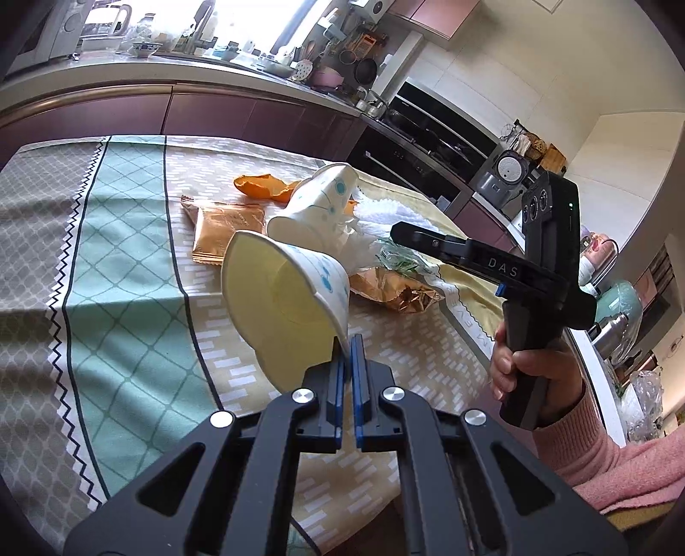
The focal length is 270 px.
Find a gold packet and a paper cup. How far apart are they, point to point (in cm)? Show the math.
Gold packet: pixel (403, 294), depth ≈ 23.2 cm
Paper cup: pixel (286, 296), depth ≈ 14.0 cm
Offset in the image plane ≈ 8.3 cm
Depth offset = 23.2 − 14.0 = 9.2 cm
Straight-line distance = √(offset in the image plane² + depth offset²) = √(8.3² + 9.2²) = 12.4 cm
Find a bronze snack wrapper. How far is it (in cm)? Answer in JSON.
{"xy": [217, 220], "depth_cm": 18.5}
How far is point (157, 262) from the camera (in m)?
0.154
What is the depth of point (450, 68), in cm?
154.4
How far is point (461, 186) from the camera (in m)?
1.536
